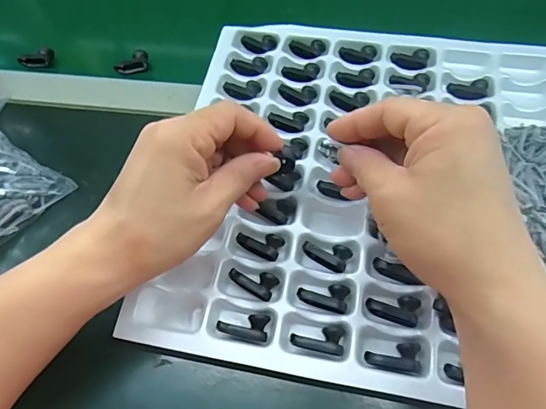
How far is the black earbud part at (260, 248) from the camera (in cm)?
33.2
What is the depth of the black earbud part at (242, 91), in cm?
41.4
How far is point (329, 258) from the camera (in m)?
0.321
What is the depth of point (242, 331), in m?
0.295
